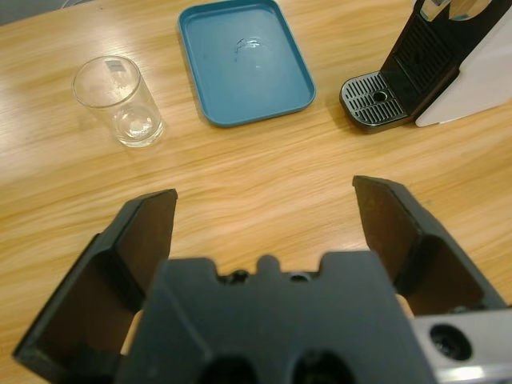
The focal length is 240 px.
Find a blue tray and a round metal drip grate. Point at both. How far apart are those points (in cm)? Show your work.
Blue tray: pixel (244, 60), depth ≈ 36.9 cm
Round metal drip grate: pixel (376, 99), depth ≈ 34.0 cm
Gap in the image plane ≈ 20.5 cm
Depth gap = 36.9 - 34.0 = 2.9 cm
Distance = √(gap in the image plane² + depth gap²) = √(20.5² + 2.9²) = 20.7 cm
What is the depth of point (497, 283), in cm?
28.5
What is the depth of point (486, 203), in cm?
31.7
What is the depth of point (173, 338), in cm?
4.5
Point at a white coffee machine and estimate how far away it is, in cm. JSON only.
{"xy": [480, 72], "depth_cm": 25.0}
